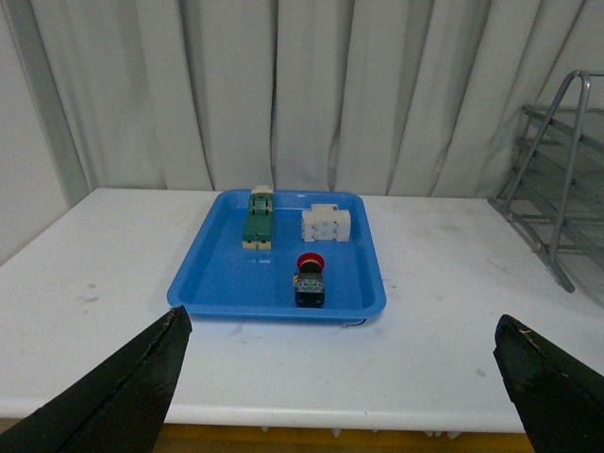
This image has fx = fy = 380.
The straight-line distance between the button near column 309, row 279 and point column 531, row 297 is 0.305 meters.
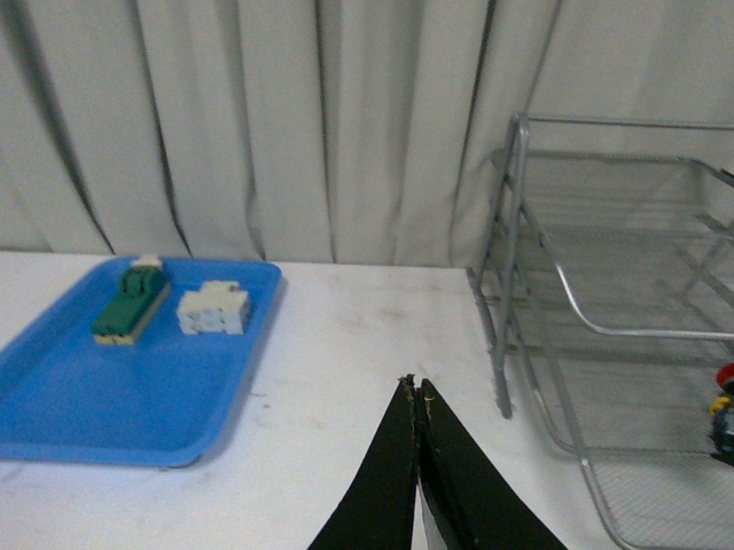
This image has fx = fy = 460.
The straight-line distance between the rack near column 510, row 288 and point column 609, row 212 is 0.236 meters.
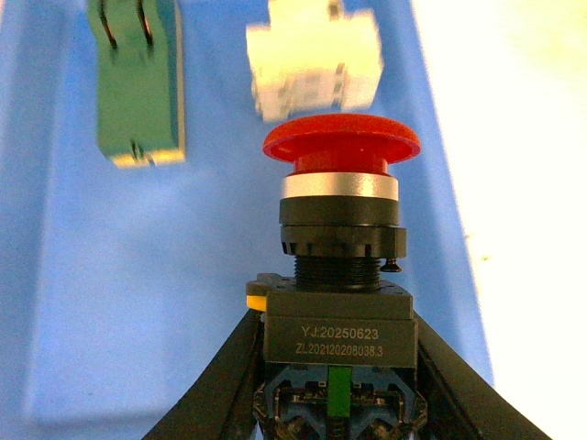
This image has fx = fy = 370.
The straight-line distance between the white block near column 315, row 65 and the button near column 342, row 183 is 0.146 meters.
